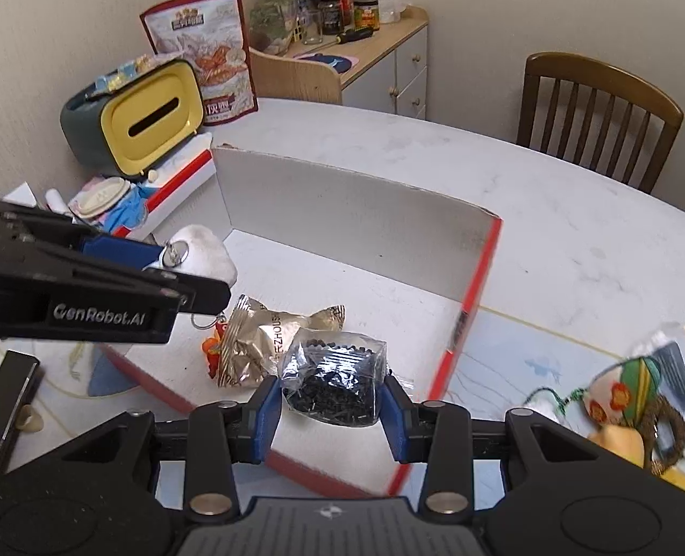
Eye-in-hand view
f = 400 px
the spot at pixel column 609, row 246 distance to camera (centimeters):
38.6
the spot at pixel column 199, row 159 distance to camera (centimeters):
35.3
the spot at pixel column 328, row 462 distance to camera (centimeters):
26.6
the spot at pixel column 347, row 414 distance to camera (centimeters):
12.6
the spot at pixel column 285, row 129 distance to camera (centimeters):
58.2
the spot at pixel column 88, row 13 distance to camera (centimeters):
45.4
